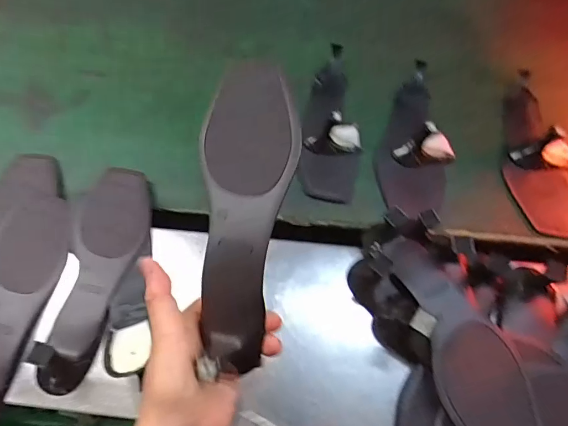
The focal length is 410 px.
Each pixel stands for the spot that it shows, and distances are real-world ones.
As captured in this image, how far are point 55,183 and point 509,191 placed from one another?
57.7 cm

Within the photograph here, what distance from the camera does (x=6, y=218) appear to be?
0.461 meters

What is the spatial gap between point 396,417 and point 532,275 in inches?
7.82

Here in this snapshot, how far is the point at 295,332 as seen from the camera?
16.65 inches

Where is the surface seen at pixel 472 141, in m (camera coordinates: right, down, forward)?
(0.251, -0.095, 0.559)

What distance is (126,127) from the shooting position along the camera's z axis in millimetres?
553

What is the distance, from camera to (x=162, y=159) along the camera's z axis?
1.741ft

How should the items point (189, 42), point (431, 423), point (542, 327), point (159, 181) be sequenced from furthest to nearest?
1. point (189, 42)
2. point (159, 181)
3. point (542, 327)
4. point (431, 423)

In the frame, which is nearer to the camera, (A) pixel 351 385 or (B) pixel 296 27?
(A) pixel 351 385

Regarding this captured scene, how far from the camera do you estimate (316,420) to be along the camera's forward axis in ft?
1.262

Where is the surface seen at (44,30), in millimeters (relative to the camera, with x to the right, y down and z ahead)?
(-394, -300, 646)

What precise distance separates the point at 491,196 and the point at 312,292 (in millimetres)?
265

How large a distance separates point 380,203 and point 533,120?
26.6 centimetres

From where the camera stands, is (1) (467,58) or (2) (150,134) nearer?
(2) (150,134)

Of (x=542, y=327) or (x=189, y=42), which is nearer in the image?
(x=542, y=327)

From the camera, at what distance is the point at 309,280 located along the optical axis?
45.0 centimetres

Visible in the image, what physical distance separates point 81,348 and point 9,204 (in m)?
0.213

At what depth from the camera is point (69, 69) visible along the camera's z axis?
596mm

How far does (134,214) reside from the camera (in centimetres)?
45.9

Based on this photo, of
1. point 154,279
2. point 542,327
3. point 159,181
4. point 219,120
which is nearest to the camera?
point 154,279

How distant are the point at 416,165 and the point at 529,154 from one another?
14.6cm

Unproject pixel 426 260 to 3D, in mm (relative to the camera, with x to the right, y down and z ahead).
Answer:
(147, 49, 429)

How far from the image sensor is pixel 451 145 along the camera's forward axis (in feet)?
1.829
